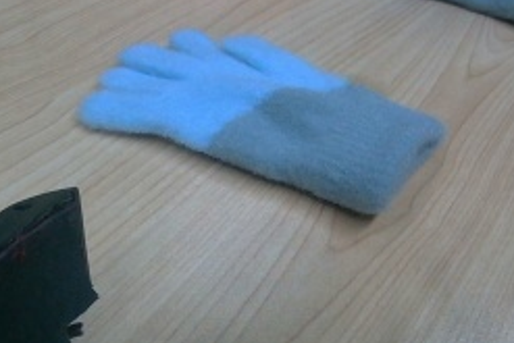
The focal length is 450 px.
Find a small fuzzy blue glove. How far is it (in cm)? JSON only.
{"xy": [234, 98], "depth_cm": 17.7}
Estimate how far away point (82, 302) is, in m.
0.08
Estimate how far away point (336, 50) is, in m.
0.23
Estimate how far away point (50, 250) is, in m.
0.07
